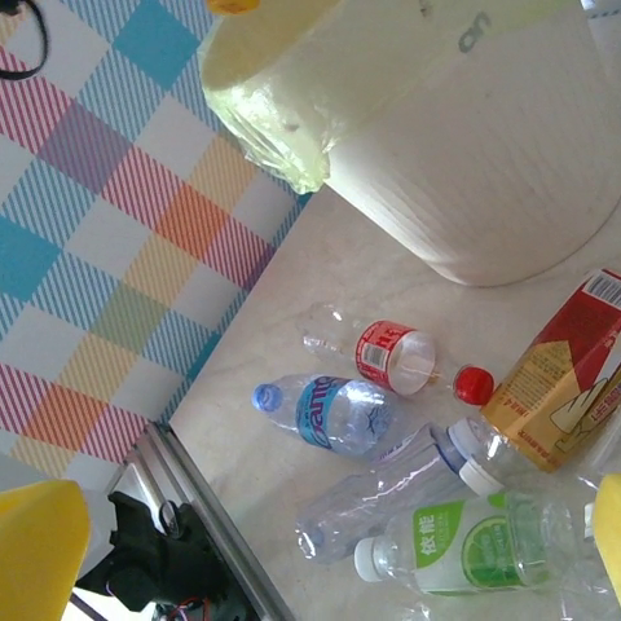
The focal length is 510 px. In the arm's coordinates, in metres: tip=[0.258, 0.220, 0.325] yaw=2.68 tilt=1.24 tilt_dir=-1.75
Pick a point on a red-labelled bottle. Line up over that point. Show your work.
Red-labelled bottle: pixel (387, 356)
Going straight down, the gripper lands: right of the image
Gap right in the image ≈ -0.142 m
Gap up in the image ≈ 0.224 m
Image right, in the arm's axes = (cos(yaw), sin(yaw)) = (cos(2.68), sin(2.68)) = (-0.895, 0.445)
Image up, in the arm's axes = (-sin(yaw), cos(yaw)) = (-0.445, -0.895)
Move = gap right × image right + gap up × image up = -0.142 × (-0.895, 0.445) + 0.224 × (-0.445, -0.895) = (0.027, -0.264) m
Goal = tip + move = (0.258, 0.220) + (0.027, -0.264) = (0.285, -0.044) m
Length of the move = √(0.027² + (-0.264)²) = 0.265 m
Lined up before moving (within 0.02 m)? 0.265 ≥ 0.02, so no
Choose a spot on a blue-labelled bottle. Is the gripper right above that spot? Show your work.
Blue-labelled bottle: pixel (334, 413)
Going straight down, the gripper lands: right of the image
Gap right in the image ≈ -0.200 m
Gap up in the image ≈ 0.186 m
Image right, in the arm's axes = (cos(yaw), sin(yaw)) = (cos(2.68), sin(2.68)) = (-0.895, 0.445)
Image up, in the arm's axes = (-sin(yaw), cos(yaw)) = (-0.445, -0.895)
Move = gap right × image right + gap up × image up = -0.200 × (-0.895, 0.445) + 0.186 × (-0.445, -0.895) = (0.096, -0.255) m
Goal = tip + move = (0.258, 0.220) + (0.096, -0.255) = (0.354, -0.035) m
Length of the move = √(0.096² + (-0.255)²) = 0.272 m
Lined up (within 0.02 m)? 0.272 ≥ 0.02, so no
